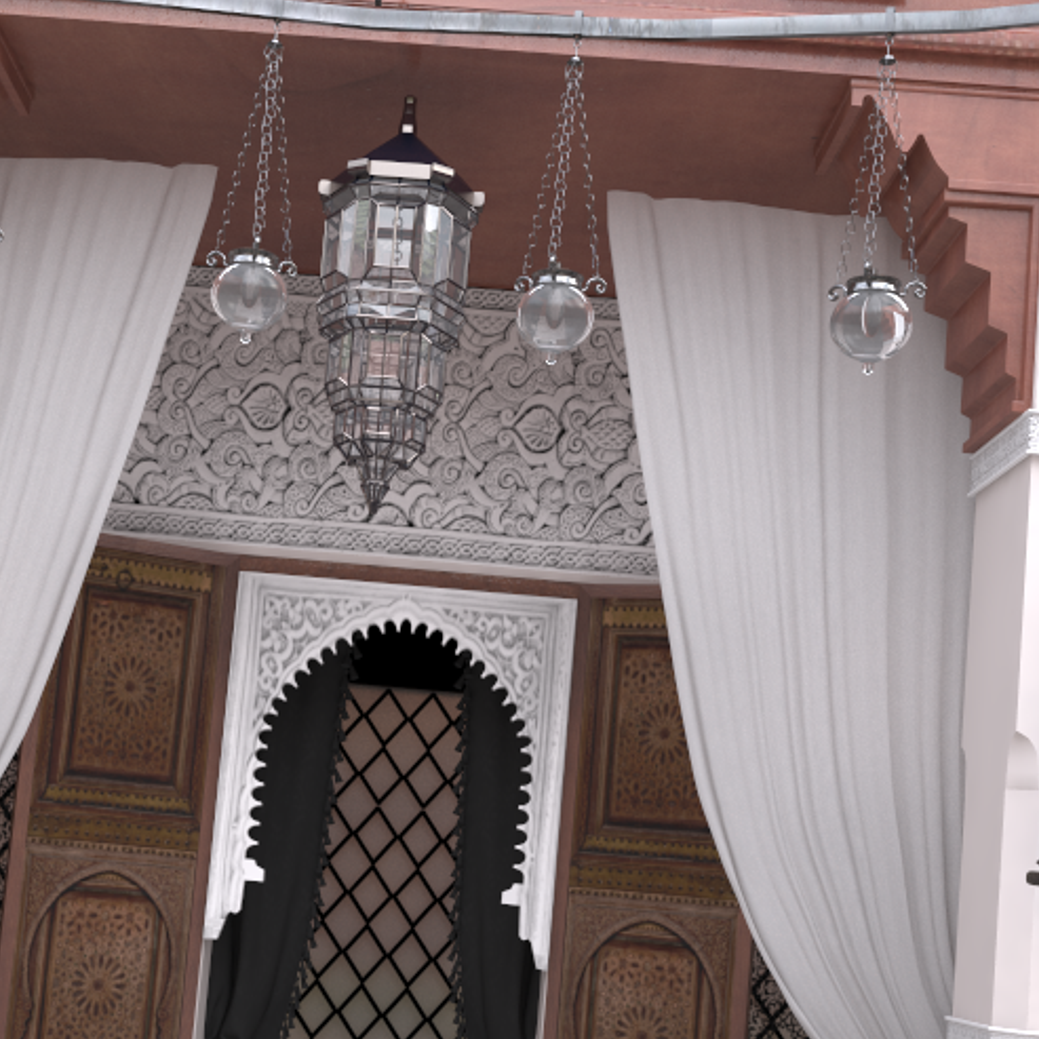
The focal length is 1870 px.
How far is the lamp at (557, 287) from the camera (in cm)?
192.0
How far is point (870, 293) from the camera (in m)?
1.808
